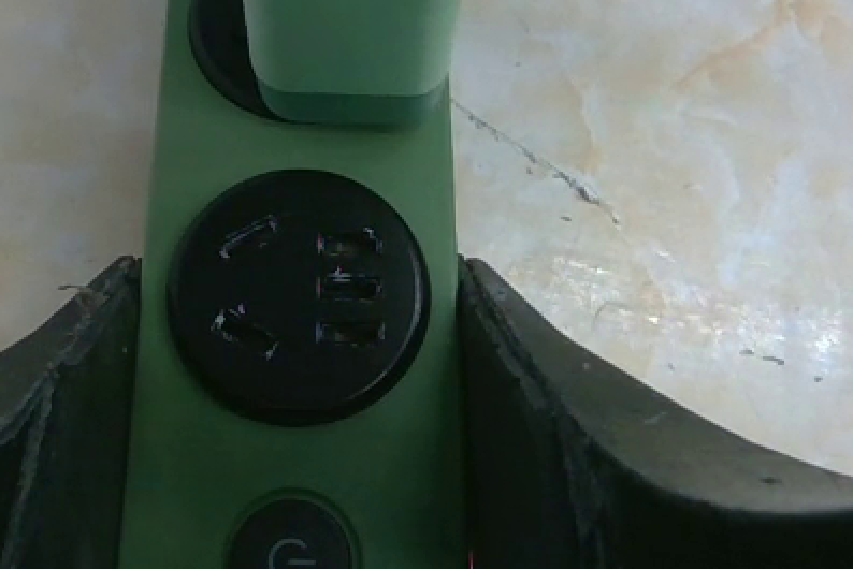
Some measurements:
Placing ten identical items end to end, which would make the longer row: ten of the power button at (x=286, y=555) or the socket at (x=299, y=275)?
The socket.
Which of the socket or the power button at (x=286, y=555) would a compact lightbox less easily hold for photographing?
The socket.
